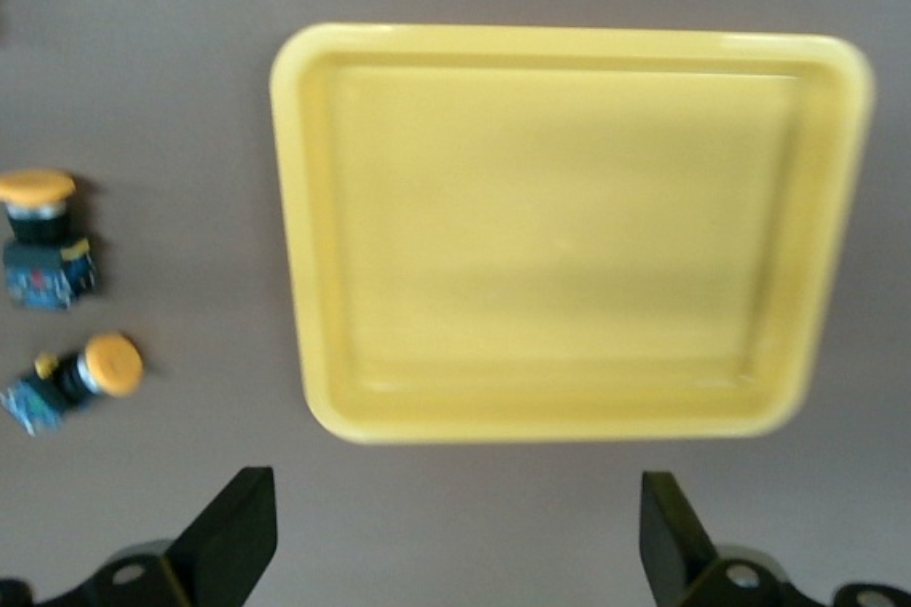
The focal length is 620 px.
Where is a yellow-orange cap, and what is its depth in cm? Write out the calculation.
Position in the image: (111, 357)
Endpoints: (100, 335), (129, 394)
Size in pixels = sqrt((129 - 100)^2 + (394 - 335)^2) = 66 px
Actual size ≈ 4.2 cm
Depth = focal length * actual size / size in pixels = 620 * 4.2 / 66 = 39.5 cm
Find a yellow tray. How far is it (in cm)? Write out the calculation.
Position in the image: (561, 233)
Endpoints: (286, 232), (841, 232)
Size in pixels = 841 - 286 = 555 px
Actual size ≈ 33.5 cm
Depth = focal length * actual size / size in pixels = 620 * 33.5 / 555 = 37.4 cm
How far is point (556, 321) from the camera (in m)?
0.417
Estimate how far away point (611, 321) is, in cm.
42.0
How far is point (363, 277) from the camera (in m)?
0.398
